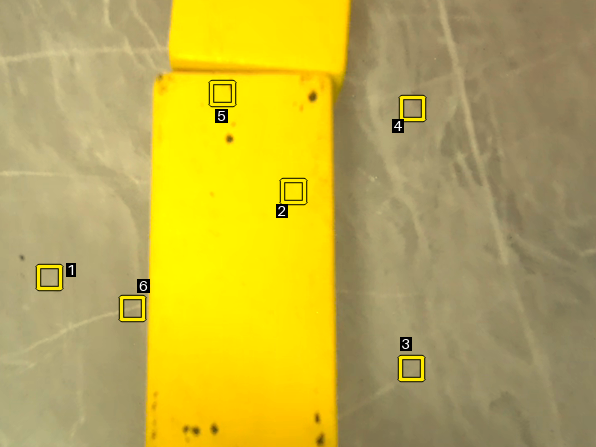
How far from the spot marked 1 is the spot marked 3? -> 2.7in
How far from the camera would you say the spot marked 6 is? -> 4.0in
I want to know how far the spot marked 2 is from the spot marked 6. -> 1.5in
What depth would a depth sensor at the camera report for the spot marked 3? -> 4.1in
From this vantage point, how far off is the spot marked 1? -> 4.0in
